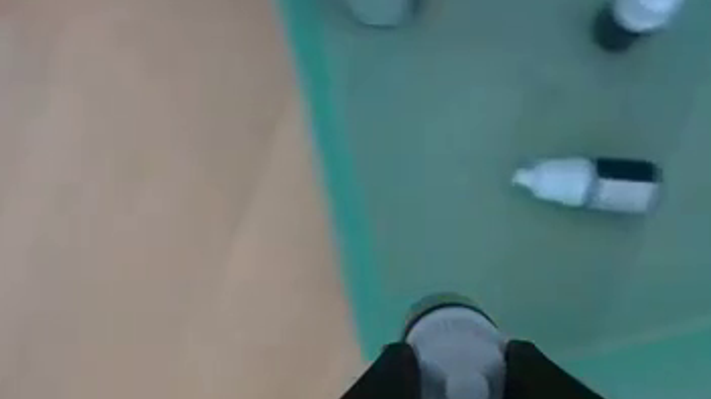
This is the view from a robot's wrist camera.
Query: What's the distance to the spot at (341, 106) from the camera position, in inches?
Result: Depth: 9.9in.
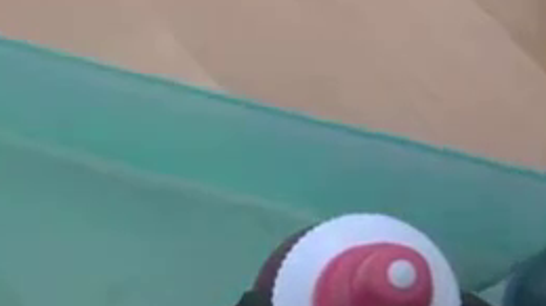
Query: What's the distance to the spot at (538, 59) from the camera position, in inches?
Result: Depth: 9.6in.
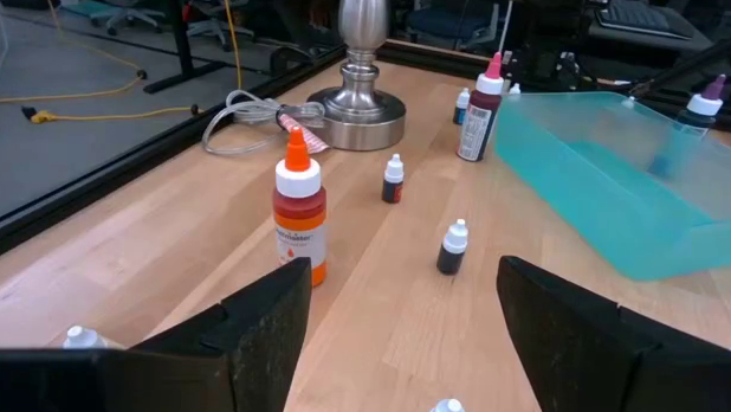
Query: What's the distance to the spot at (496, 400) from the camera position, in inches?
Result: Depth: 8.8in.
